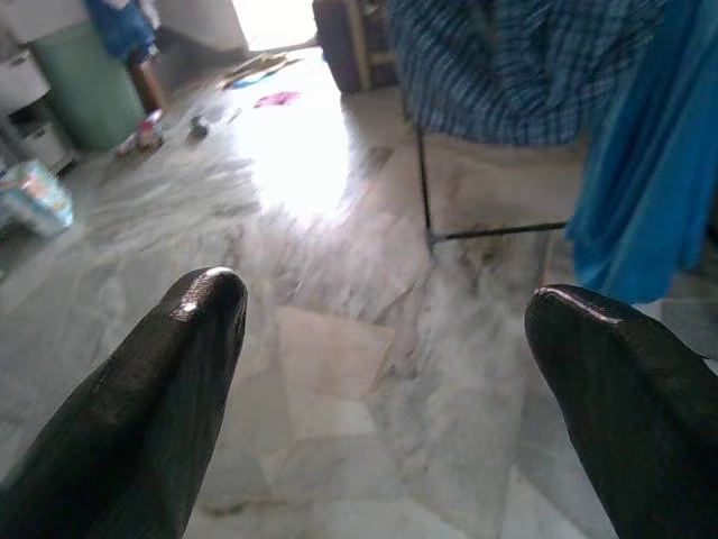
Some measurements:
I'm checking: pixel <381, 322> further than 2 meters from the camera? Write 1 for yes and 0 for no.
0
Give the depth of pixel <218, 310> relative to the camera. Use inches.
3.2
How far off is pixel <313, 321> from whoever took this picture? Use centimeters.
107.4
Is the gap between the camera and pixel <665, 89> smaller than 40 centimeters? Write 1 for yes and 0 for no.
0
